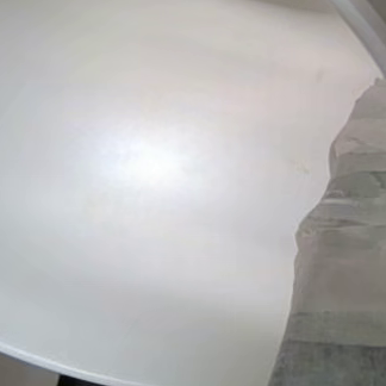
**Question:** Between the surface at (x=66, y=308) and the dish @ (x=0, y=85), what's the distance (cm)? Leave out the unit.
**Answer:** 5.8

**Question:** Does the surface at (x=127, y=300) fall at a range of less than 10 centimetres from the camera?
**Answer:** No.

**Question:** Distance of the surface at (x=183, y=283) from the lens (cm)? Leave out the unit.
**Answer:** 20.5

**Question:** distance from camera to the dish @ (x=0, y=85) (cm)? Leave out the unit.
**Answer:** 19.7

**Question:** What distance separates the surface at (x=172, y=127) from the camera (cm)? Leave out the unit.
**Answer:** 20.1

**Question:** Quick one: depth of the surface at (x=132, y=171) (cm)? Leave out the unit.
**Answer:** 20.6

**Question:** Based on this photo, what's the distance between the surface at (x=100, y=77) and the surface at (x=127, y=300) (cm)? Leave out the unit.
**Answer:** 5.7

